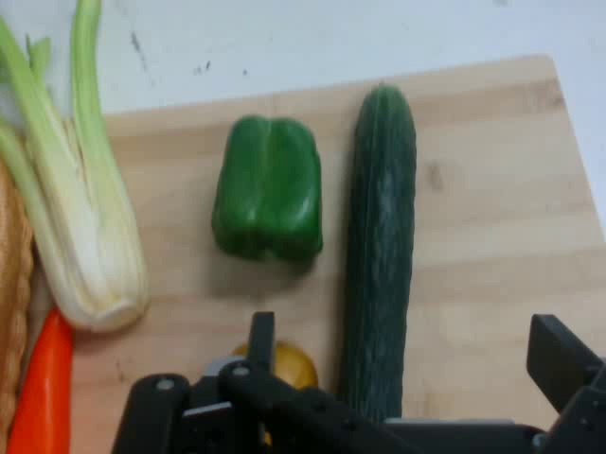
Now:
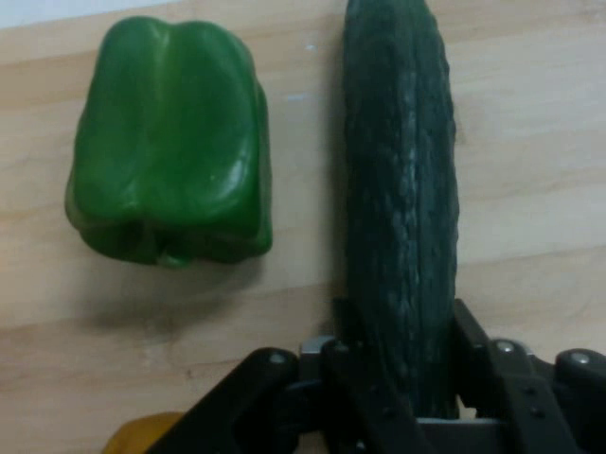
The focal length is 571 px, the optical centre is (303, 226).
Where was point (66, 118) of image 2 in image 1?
[195, 170]
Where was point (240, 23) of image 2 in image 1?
[303, 111]
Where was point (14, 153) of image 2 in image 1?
[163, 191]
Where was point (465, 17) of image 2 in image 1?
[446, 109]
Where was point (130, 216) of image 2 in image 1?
[249, 227]
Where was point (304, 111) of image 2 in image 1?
[342, 167]
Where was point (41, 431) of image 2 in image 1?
[182, 357]
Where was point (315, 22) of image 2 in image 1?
[350, 111]
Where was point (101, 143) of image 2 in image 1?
[234, 188]
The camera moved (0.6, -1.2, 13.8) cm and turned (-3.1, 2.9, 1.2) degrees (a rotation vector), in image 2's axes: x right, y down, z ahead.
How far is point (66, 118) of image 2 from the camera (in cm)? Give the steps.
In image 1: (195, 170)
Lens distortion: small
With the camera's turn undone = (195, 170) rotated by (3.1, -2.9, -1.2) degrees = (162, 140)
Shift in x = 162 - 66 = 96 px
Pixels from centre = 162 - 303 = -141 px
Depth = (focal length * move right - pixels from centre * move ahead) / shift = (571 * 0.6 - (-141) * 13.8) / 96 = (342.6 - (-1945.8)) / 96 = 2288.4 / 96 = 23.8 cm
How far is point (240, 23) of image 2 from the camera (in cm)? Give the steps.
In image 1: (303, 111)
Lens distortion: small
With the camera's turn undone = (303, 111) rotated by (3.1, -2.9, -1.2) degrees = (271, 79)
Shift in y = 79 - 23 = 56 px
Pixels from centre = 79 - 226 = -147 px
Depth = (focal length * move down - pixels from centre * move ahead) / shift = (571 * (-1.2) - (-147) * 13.8) / 56 = (-685.2 - (-2028.6)) / 56 = 1343.4 / 56 = 24.0 cm
